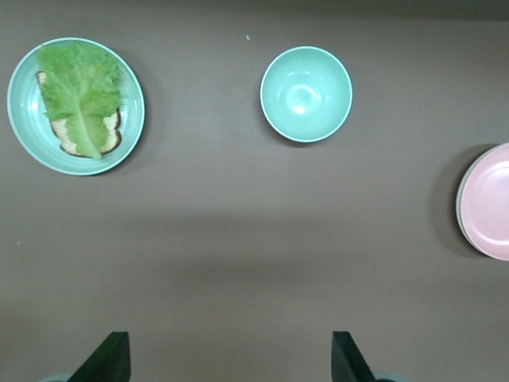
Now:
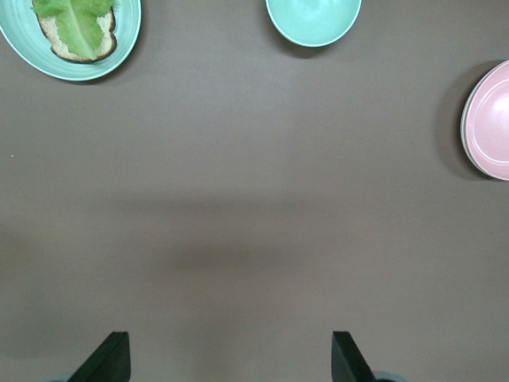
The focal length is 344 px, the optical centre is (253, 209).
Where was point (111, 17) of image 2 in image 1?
[117, 116]
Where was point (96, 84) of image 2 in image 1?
[101, 176]
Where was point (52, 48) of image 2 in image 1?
[61, 145]
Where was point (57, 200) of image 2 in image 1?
[60, 284]
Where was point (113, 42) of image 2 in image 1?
[118, 138]
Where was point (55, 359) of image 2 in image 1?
out of view
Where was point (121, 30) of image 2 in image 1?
[126, 127]
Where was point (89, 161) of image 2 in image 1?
[93, 247]
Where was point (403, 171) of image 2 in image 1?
[401, 251]
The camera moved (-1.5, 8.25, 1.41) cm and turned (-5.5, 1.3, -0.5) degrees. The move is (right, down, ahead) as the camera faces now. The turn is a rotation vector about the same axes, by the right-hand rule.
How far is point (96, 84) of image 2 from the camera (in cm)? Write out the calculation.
In image 1: (101, 176)
Lens distortion: small
Without the rotation = (101, 176) rotated by (5.5, -1.3, 0.5) degrees = (90, 140)
Shift in y = 140 − 84 = 56 px
Pixels from centre = 140 − 209 = -69 px
Depth = (focal length × move down − pixels from centre × move ahead) / shift = (344 × 8.25 − (-69) × 1.41) / 56 = (2838 − (-97.29)) / 56 = 2935.29 / 56 = 52.4 cm
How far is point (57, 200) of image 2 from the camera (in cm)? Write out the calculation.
In image 1: (60, 284)
Lens distortion: small
Without the rotation = (60, 284) rotated by (5.5, -1.3, 0.5) degrees = (52, 249)
Shift in y = 249 − 200 = 49 px
Pixels from centre = 249 − 209 = 40 px
Depth = (focal length × move down − pixels from centre × move ahead) / shift = (344 × 8.25 − 40 × 1.41) / 49 = (2838 − 56.4) / 49 = 2781.6 / 49 = 56.8 cm
